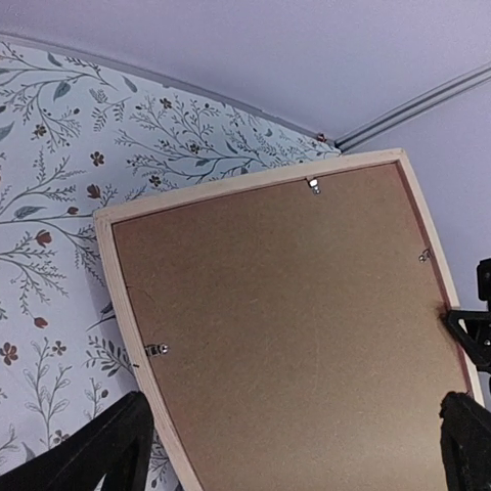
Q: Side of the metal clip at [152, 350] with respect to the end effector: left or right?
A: left
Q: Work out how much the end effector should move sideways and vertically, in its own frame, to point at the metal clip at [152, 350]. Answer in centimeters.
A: 11.4 to the left, 10.2 down
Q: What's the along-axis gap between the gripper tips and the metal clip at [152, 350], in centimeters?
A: 12.9
